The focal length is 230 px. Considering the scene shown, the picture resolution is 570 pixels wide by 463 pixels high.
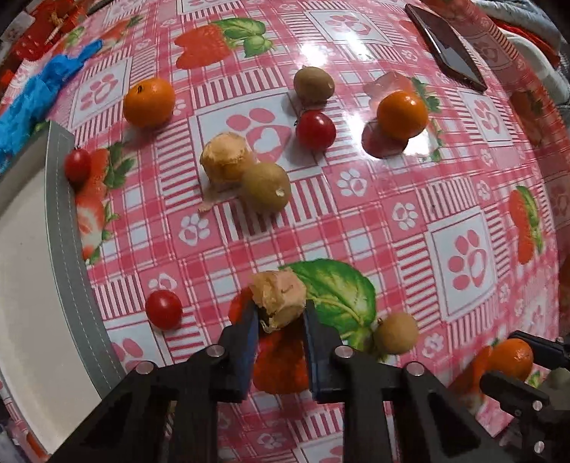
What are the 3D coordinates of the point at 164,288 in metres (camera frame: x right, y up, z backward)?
(-0.071, -0.033, -0.123)

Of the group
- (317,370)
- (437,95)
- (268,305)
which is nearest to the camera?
(317,370)

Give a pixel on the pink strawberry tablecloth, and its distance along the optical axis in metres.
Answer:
(392, 223), 0.135 metres

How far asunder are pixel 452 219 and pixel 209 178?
6.47 inches

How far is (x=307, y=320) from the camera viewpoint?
9.7cm

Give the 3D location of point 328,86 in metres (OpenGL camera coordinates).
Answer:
(0.029, 0.097, -0.132)

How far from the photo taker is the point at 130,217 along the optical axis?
12.8 cm

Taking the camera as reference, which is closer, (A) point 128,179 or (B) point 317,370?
(B) point 317,370

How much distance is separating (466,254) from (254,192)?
154 millimetres

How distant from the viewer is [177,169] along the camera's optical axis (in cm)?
13.3

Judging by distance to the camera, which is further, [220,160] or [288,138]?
[288,138]

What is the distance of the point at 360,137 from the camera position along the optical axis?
0.142m

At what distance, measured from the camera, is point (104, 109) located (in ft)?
0.452

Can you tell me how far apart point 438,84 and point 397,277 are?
0.191 meters

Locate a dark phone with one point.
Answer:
[445,46]

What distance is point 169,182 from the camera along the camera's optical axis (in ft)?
0.432

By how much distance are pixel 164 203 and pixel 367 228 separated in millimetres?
124

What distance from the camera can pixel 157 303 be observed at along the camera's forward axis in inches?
4.42

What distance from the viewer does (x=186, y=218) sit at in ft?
0.424
